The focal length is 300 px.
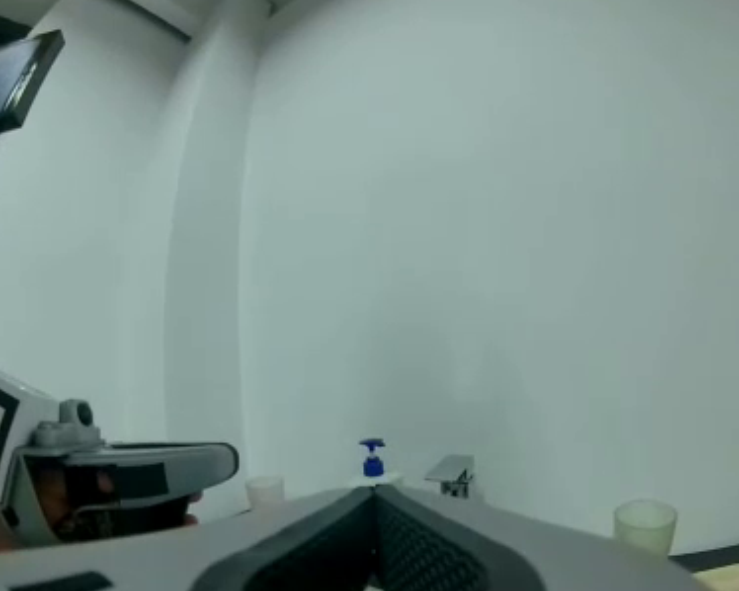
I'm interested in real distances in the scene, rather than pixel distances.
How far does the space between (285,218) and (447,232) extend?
41.0 cm

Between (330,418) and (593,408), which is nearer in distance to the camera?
(593,408)

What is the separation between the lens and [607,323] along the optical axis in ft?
1.159

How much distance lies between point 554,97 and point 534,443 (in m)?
0.588

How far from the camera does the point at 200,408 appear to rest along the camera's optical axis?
1.943ft

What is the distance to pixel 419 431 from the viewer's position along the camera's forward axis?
461 millimetres

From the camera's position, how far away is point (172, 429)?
52.6cm

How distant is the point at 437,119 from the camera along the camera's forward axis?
56.6 centimetres

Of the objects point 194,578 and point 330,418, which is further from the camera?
point 330,418

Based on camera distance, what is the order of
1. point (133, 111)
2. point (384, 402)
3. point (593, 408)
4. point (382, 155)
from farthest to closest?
point (133, 111) > point (382, 155) > point (384, 402) > point (593, 408)

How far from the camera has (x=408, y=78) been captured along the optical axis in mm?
626

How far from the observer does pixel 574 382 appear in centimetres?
36.0

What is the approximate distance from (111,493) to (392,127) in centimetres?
71.4

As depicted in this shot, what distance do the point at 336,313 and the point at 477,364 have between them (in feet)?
0.945

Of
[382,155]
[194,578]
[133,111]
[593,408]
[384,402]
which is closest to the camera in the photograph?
[194,578]

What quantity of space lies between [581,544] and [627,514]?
38.8cm

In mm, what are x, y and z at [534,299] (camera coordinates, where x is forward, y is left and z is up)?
(414, -246, -1)

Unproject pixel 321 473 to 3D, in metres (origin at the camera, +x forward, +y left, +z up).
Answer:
(0.536, 0.101, -0.361)

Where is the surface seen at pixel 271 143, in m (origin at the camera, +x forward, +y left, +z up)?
(0.825, 0.281, 0.451)

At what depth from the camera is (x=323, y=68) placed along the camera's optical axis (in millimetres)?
792

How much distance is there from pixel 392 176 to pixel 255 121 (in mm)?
621

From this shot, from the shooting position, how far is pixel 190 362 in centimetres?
60.6
